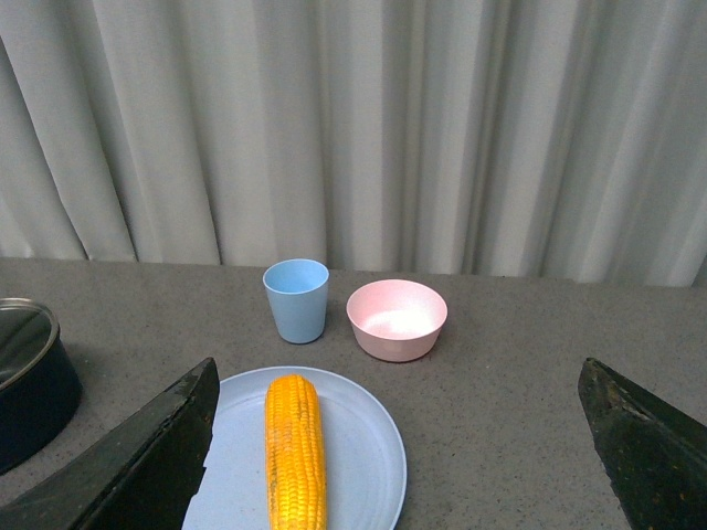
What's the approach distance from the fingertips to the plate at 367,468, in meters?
about 0.165 m
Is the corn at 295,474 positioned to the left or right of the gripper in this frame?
left
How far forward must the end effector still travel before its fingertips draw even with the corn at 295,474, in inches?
about 5.2 in
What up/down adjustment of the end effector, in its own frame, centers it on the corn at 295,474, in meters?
0.227 m down
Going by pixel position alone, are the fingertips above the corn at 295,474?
yes
